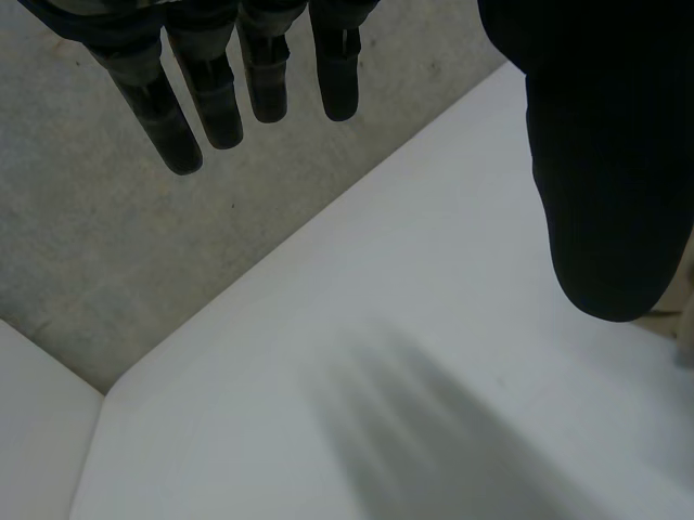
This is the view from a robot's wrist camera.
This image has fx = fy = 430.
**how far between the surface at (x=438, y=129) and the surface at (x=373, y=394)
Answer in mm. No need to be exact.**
About 515 millimetres.

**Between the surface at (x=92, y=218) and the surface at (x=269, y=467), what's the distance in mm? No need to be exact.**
About 469 millimetres.

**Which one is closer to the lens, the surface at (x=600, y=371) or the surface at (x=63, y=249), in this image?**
The surface at (x=600, y=371).

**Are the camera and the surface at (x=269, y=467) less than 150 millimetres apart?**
No.

